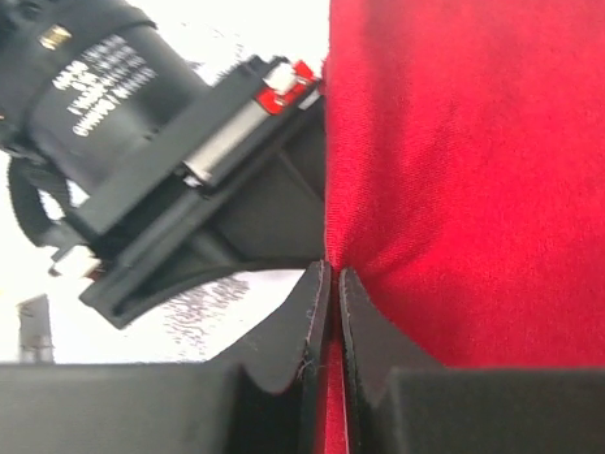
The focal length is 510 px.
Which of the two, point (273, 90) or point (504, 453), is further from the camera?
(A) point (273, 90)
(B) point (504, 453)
(A)
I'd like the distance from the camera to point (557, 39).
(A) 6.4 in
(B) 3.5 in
(A)
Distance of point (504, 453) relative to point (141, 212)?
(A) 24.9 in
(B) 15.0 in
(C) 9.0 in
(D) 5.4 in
(D)
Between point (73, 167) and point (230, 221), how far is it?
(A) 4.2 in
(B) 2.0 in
(B)
